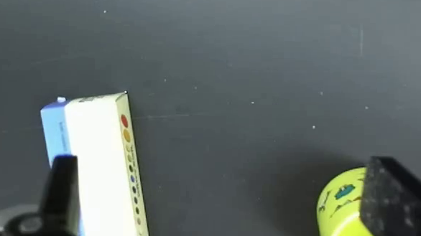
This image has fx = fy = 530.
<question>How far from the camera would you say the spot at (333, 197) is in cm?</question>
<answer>roughly 45.2 cm</answer>
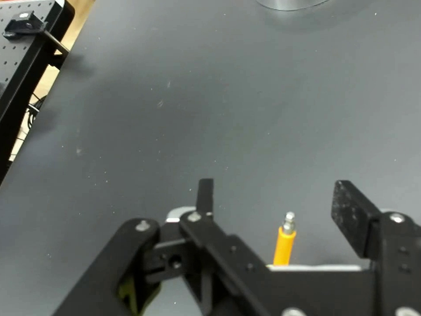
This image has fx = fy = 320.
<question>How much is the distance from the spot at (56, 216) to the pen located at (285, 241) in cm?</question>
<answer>roughly 32.5 cm</answer>
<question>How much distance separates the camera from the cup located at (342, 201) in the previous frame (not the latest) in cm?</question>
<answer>roughly 43.2 cm</answer>
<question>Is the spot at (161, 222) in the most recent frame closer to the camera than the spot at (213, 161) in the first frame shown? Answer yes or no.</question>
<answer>yes</answer>
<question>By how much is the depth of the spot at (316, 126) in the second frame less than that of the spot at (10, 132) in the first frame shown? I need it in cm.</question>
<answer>21.2 cm</answer>
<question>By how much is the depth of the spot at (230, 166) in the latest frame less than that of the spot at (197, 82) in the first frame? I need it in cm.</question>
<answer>16.3 cm</answer>
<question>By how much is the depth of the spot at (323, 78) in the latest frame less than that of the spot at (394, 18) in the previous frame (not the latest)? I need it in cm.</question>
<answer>14.1 cm</answer>
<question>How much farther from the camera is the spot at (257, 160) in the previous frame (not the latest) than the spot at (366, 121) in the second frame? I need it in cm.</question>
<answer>21.0 cm</answer>
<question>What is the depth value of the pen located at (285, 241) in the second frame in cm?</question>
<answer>roughly 15.5 cm</answer>
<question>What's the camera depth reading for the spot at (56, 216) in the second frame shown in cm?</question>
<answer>roughly 39.1 cm</answer>
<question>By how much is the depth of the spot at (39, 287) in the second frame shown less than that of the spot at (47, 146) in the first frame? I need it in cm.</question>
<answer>10.4 cm</answer>
